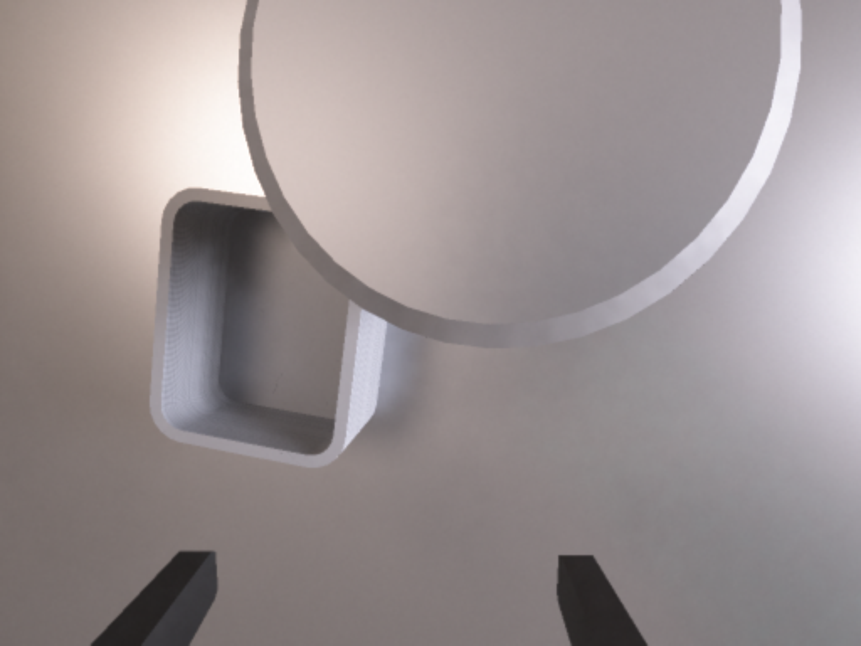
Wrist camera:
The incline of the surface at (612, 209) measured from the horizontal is 0 degrees.
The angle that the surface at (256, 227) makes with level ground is 0 degrees.
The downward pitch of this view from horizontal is 79 degrees.
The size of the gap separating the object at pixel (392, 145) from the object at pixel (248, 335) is 0.4 centimetres.
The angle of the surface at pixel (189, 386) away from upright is 0 degrees.
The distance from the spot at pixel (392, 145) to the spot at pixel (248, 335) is 13.7 centimetres.
